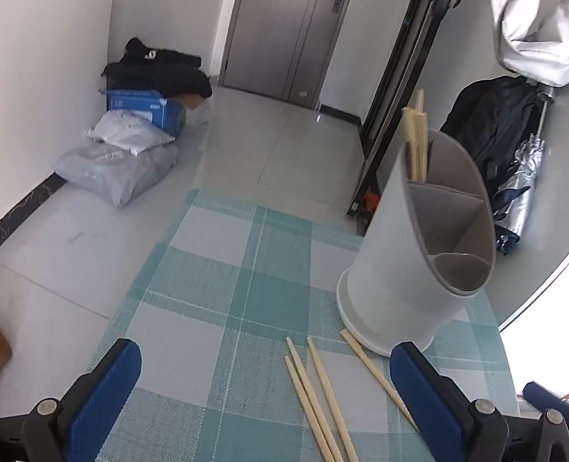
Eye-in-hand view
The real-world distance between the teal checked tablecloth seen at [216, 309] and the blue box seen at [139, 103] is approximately 44.5 inches.
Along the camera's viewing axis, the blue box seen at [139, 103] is 40.8 inches out.
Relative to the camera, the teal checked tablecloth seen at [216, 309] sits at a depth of 9.4 inches.
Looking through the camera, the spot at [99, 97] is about 37.4 inches away.
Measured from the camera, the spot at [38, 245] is 26.7 inches away.
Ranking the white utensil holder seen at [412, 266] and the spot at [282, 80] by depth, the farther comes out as the spot at [282, 80].
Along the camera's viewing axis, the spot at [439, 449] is 2.3 inches out.
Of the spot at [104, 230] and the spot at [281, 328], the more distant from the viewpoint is the spot at [104, 230].
